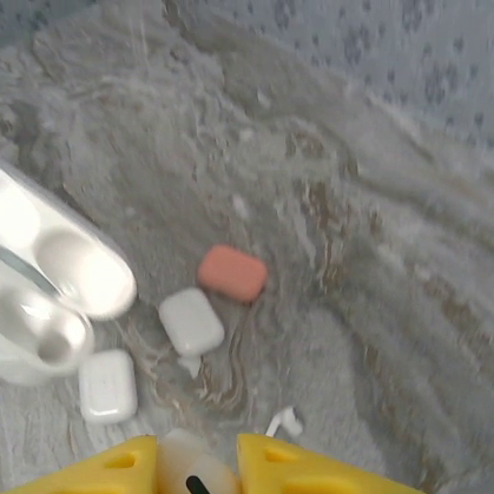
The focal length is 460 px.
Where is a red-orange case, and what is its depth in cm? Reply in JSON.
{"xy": [232, 272], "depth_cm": 41.2}
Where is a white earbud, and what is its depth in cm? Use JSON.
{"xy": [197, 492], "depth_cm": 8.3}
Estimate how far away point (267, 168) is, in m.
0.51
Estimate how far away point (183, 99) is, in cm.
57.5
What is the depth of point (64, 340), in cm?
12.8
